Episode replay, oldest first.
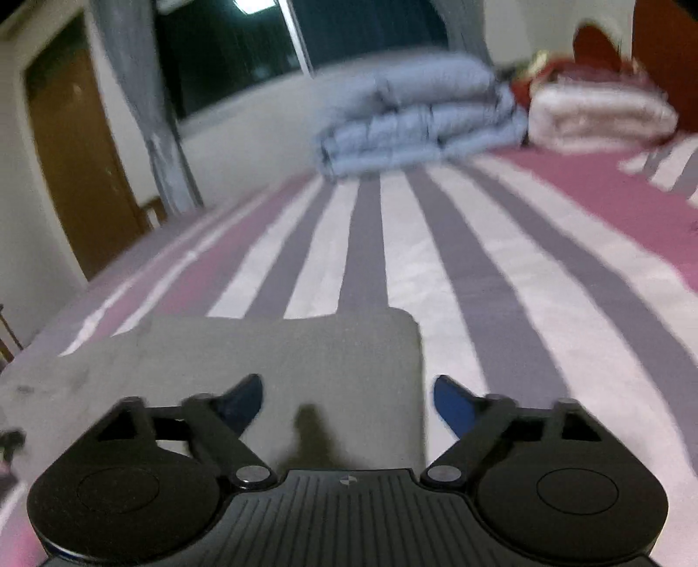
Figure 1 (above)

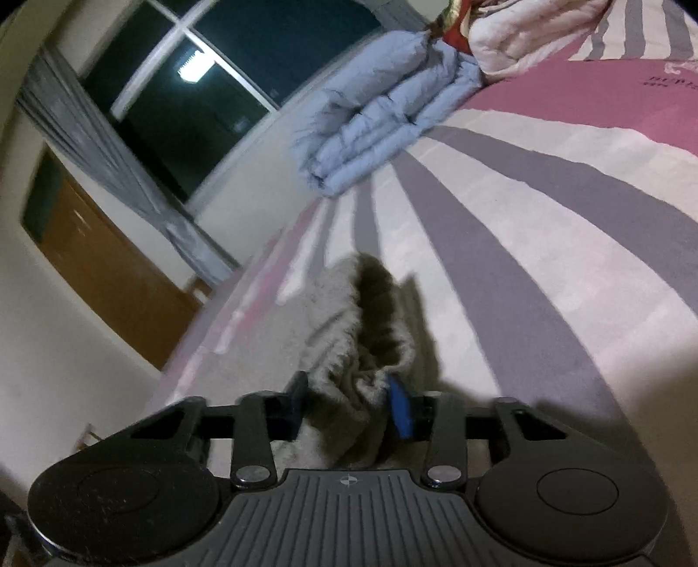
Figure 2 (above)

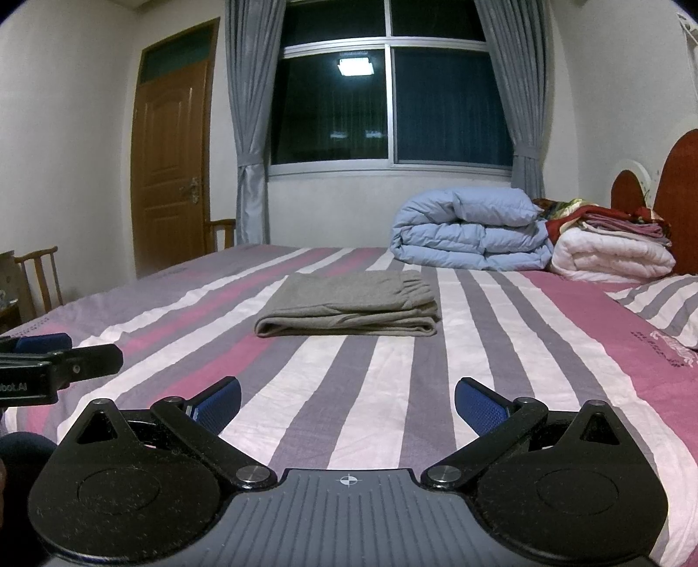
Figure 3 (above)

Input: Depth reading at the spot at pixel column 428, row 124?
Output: 175.9 centimeters.
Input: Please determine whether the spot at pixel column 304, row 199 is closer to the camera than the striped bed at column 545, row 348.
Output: No.
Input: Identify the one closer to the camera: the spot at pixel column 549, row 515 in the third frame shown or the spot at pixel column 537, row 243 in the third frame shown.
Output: The spot at pixel column 549, row 515 in the third frame shown.
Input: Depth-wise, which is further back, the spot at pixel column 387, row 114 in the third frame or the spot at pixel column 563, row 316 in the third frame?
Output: The spot at pixel column 387, row 114 in the third frame.
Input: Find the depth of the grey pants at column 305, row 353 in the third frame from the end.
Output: 24.9 centimeters.
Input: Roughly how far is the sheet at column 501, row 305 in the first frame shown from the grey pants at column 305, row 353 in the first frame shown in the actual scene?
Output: 15.9 centimeters.
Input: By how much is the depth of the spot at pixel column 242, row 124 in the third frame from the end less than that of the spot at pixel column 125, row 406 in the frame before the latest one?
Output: 44.4 centimeters.
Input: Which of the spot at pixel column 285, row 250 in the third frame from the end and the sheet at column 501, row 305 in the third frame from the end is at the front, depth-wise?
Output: The sheet at column 501, row 305 in the third frame from the end.
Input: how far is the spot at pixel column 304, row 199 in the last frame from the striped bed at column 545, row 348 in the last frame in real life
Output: 178.0 centimeters.
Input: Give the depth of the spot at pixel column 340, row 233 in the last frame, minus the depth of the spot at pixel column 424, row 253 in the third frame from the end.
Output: 164.6 centimeters.
